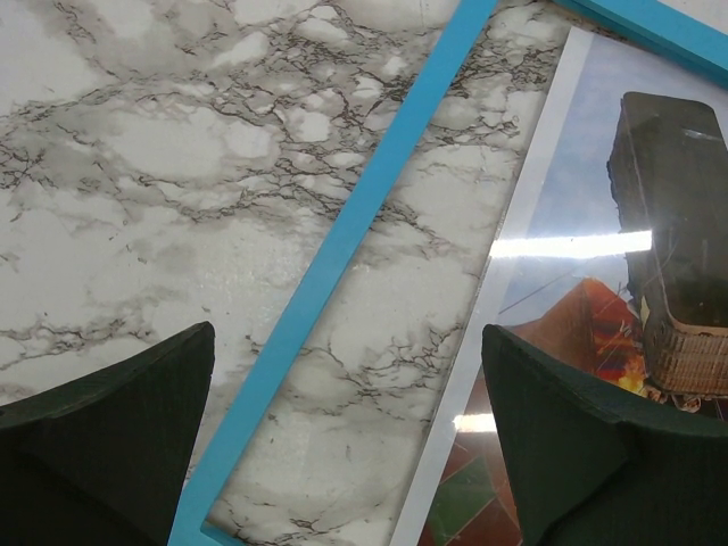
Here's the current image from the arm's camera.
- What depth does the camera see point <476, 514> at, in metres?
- roughly 0.276 metres
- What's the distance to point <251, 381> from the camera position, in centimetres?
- roughly 27.9 centimetres
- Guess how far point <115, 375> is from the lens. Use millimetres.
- roughly 97 millimetres
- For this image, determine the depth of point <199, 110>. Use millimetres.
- roughly 300 millimetres
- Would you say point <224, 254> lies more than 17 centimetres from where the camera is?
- yes
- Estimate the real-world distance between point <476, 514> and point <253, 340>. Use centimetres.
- roughly 17.8 centimetres
